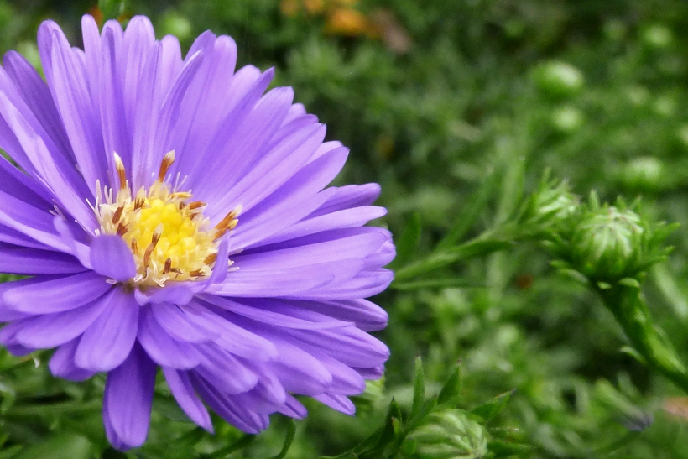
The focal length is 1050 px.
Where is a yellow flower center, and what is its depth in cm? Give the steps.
Position in the image: (163, 230)
Endpoints: (104, 190), (211, 266)
Size in the image = sqrt((211 - 104)^2 + (266 - 190)^2) = 131 px
True size ≈ 1.1 cm
Depth = focal length * true size / size in the image = 1050 * 1.1 / 131 = 8.8 cm
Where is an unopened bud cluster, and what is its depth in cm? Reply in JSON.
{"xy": [609, 242], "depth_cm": 8.9}
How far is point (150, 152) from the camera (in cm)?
8.5
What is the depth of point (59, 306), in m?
0.067
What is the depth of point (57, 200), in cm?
7.5
